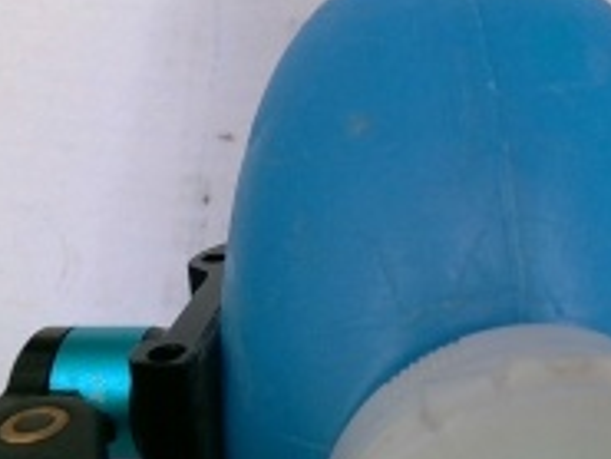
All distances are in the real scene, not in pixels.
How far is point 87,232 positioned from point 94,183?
2.5 cm

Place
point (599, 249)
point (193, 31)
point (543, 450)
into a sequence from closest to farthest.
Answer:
point (543, 450)
point (599, 249)
point (193, 31)

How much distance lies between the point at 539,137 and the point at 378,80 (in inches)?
0.82

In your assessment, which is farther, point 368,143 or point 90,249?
point 90,249

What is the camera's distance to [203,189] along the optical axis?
1.183 ft

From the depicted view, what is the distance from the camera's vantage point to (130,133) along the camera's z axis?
0.365 m

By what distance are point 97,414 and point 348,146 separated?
4.1cm

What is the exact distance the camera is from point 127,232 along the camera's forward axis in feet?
1.211

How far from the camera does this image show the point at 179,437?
0.084 meters

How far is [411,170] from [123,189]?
30.4cm

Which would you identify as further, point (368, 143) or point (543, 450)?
point (368, 143)

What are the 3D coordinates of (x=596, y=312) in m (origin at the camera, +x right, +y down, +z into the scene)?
(0.031, 0.009, 0.074)

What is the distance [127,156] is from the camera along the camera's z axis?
36.6 cm

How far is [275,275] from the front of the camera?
0.276ft

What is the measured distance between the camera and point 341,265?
0.080 metres

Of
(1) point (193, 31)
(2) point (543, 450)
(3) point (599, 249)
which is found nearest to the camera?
(2) point (543, 450)

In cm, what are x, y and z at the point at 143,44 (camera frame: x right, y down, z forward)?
(-7.5, -8.8, 36.1)

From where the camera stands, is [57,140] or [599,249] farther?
[57,140]

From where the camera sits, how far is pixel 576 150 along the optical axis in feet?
0.266

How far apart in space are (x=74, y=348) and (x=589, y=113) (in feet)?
0.228

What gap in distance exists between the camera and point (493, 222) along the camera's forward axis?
0.077m

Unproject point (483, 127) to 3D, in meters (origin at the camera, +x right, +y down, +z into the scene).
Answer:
(0.021, -0.012, 0.082)
